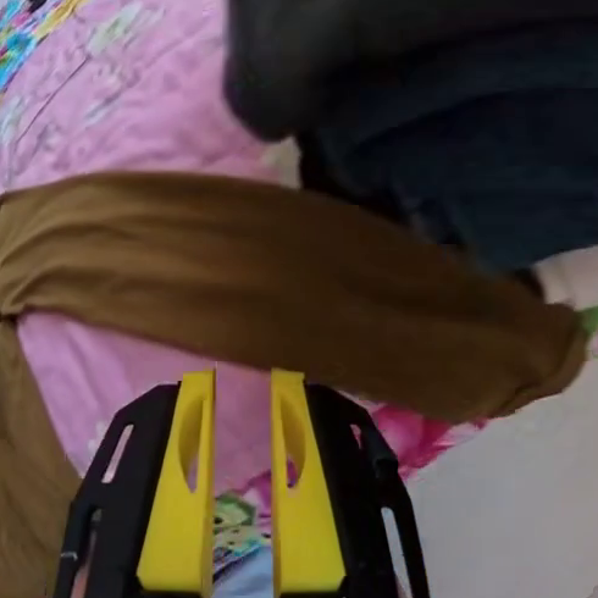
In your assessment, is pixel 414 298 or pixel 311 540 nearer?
pixel 311 540

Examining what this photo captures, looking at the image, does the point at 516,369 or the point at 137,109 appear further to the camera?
the point at 137,109

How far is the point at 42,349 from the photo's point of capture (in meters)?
0.261

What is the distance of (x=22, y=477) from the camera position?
24.3 centimetres

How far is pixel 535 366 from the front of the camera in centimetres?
18.2

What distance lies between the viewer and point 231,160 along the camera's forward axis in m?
0.241

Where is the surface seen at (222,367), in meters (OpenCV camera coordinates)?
(-0.048, 0.042, 0.208)

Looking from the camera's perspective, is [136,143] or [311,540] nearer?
[311,540]

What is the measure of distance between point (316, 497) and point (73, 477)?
0.273m

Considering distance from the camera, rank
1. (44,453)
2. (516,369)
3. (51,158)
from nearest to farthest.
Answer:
(516,369)
(44,453)
(51,158)

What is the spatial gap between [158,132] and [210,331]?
7.32 inches

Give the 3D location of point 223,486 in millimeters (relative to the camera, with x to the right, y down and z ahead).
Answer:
(-50, 128, 208)

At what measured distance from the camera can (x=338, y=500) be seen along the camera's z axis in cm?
6.7

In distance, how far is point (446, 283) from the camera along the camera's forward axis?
0.197m

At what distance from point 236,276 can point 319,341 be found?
0.220 feet

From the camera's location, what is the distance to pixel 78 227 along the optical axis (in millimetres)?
264

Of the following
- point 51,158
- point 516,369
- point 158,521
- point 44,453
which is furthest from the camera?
point 51,158

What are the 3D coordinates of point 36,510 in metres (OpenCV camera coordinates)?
(-0.266, 0.205, 0.233)

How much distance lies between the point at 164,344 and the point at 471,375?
198 mm

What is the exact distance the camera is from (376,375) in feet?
0.643

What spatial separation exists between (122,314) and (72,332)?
6.7cm

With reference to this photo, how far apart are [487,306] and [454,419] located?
0.228 ft

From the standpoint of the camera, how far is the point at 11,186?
34.8 cm
